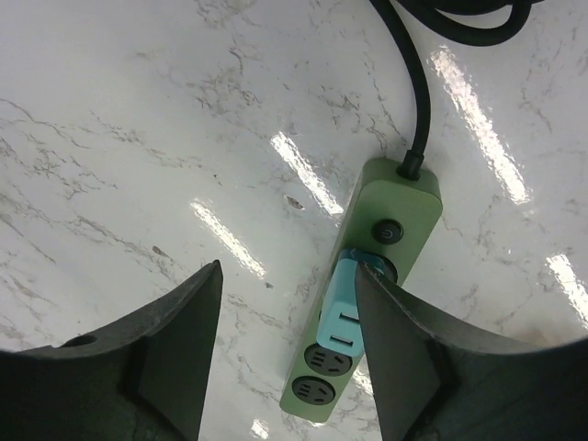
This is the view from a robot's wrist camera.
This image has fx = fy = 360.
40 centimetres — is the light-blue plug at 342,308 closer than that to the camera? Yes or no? yes
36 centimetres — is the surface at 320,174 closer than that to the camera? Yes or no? yes
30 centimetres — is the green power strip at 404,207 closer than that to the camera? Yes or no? yes
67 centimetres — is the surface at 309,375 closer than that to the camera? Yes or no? yes
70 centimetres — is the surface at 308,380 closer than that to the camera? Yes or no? yes
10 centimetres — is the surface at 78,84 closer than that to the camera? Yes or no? no
